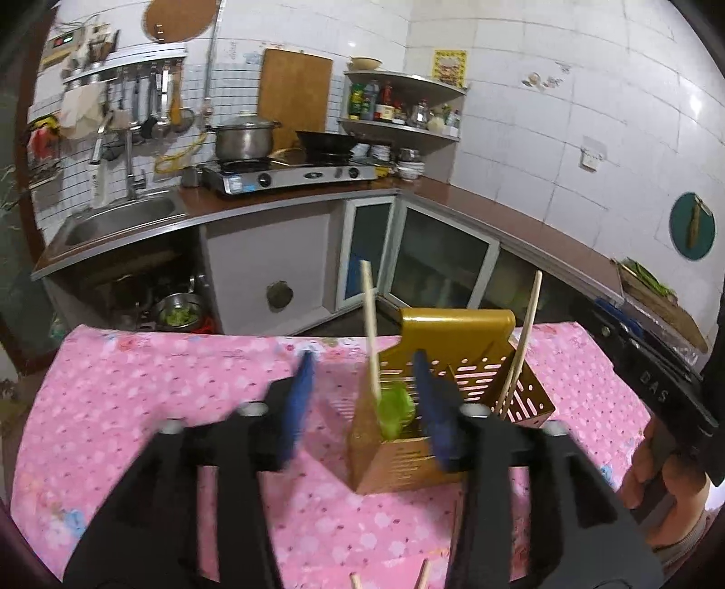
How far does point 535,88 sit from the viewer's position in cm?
102.8

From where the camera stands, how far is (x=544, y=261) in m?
0.880

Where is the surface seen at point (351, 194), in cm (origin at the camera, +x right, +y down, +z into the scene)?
(-4.3, -39.0, 111.4)

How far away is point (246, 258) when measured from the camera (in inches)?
38.89

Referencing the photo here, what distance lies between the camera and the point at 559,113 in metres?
1.001

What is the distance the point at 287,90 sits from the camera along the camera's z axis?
45.93 inches

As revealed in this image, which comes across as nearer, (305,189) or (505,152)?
(305,189)

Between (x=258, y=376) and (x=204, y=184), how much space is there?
3.491 ft

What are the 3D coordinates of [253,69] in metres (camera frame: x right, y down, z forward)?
(-0.538, -1.087, 0.991)

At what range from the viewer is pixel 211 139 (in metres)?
1.061

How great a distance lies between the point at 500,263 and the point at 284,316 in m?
0.994

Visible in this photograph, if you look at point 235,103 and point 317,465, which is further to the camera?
point 235,103

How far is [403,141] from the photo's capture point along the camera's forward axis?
5.607ft

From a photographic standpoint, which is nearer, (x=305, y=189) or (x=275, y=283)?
(x=305, y=189)

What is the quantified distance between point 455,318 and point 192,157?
1360 millimetres

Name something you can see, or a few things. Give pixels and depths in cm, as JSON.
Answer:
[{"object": "gold slotted utensil holder", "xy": [457, 332], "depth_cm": 21.1}, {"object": "wooden chopstick", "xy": [369, 326], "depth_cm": 20.4}, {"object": "green-handled utensil", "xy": [395, 408], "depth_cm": 16.5}, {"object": "pink tablecloth", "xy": [159, 399], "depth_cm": 25.2}]

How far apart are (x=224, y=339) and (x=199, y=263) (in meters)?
0.640

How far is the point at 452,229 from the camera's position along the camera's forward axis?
1162mm
